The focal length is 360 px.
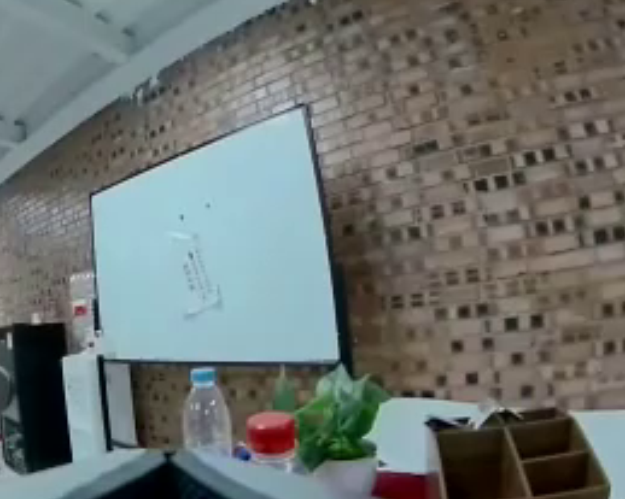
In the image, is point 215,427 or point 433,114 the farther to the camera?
point 433,114

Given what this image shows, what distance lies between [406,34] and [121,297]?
1.748 meters

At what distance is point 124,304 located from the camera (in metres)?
1.537

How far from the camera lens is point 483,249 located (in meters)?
1.388

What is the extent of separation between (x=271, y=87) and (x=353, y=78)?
0.392 m

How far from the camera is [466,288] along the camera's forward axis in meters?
1.393

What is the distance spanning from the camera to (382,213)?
4.970 ft

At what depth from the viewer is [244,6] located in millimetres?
1786

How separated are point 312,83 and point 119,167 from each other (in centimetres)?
127.7

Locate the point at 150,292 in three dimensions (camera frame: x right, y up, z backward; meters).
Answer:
(-0.701, -0.193, -1.489)

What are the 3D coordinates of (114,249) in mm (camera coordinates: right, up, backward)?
(-946, 8, -1586)

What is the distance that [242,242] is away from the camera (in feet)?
4.460

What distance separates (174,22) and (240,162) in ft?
5.087

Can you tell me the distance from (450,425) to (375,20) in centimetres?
165.5

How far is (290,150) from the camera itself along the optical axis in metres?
1.324

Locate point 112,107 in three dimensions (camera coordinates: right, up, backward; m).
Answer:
(-1.268, 0.995, -2.098)

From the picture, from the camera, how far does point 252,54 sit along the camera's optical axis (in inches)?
69.68

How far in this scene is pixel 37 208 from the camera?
235.0 centimetres

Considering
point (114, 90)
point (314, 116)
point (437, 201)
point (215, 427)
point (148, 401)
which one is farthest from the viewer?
point (114, 90)

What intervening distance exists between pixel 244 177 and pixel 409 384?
3.327ft

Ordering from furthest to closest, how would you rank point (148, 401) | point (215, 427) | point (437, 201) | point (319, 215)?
point (148, 401) → point (437, 201) → point (319, 215) → point (215, 427)

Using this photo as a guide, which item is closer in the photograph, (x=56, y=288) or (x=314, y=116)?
(x=314, y=116)
